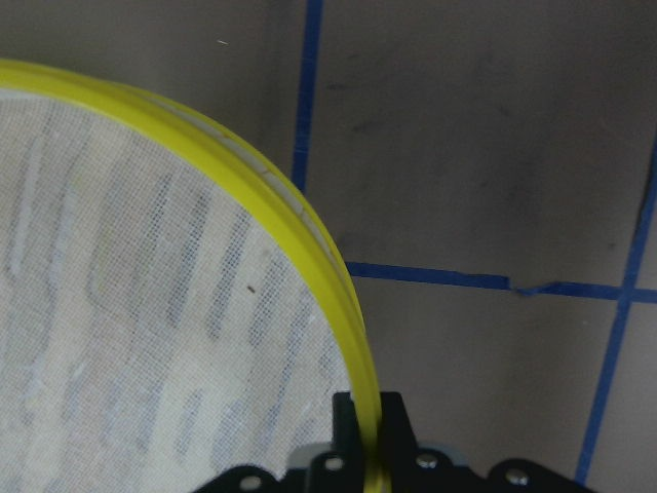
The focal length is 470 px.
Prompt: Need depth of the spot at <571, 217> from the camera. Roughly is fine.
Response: 32 cm

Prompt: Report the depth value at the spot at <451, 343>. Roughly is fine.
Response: 34 cm

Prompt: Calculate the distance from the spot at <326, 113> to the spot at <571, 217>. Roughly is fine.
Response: 18 cm

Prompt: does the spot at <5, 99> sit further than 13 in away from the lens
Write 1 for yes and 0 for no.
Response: 0

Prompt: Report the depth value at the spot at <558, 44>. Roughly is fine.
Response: 30 cm

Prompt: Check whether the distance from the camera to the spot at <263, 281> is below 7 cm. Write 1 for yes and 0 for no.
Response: 0

